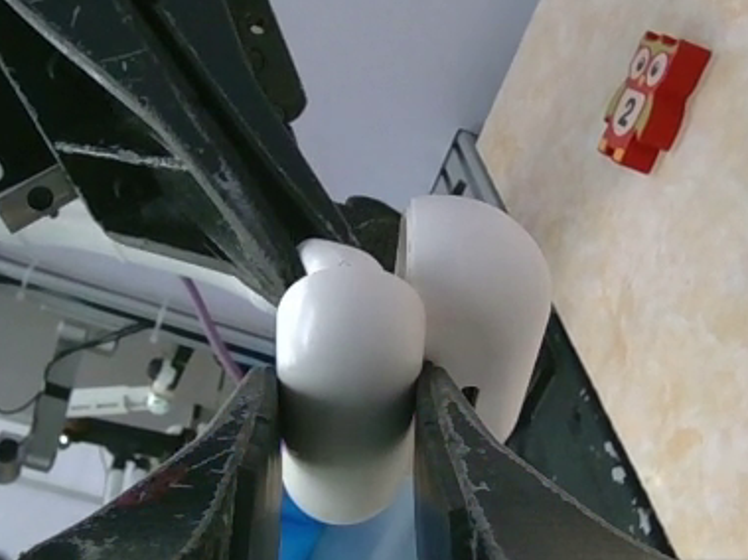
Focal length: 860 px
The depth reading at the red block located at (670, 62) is 17.0 inches.
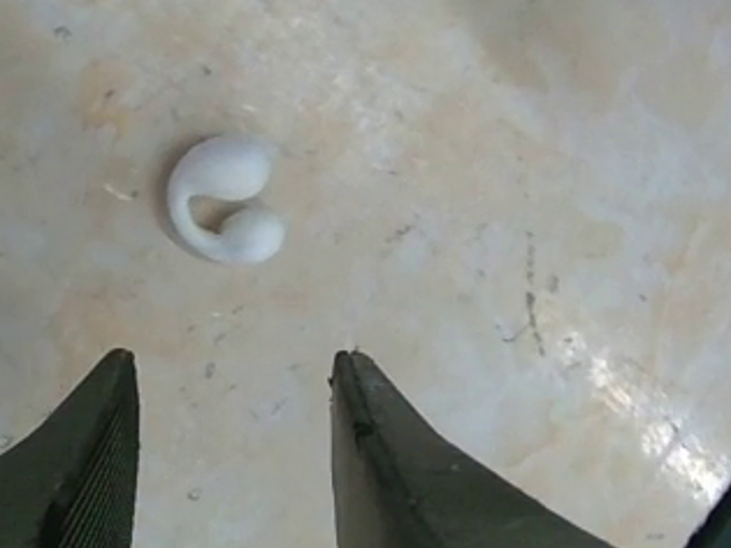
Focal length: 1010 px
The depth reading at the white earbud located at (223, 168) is 8.3 inches.
